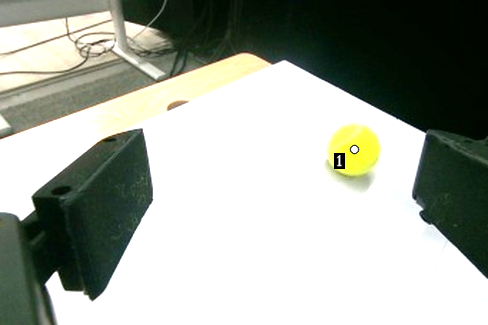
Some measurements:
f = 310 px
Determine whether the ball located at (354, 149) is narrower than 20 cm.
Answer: Yes.
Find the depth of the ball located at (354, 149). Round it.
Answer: Approx. 37 cm.
